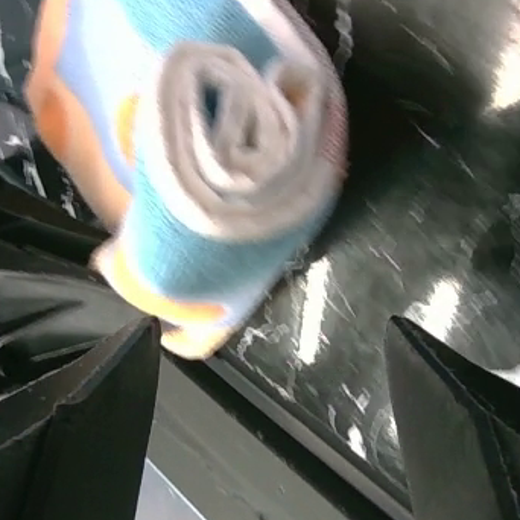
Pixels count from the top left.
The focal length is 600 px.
- What's the remaining forward stroke to the cloth at [186, 96]?
- 0.037 m
- For the cloth at [186, 96], what's the left/right correction for the gripper?
- 0.020 m to the left
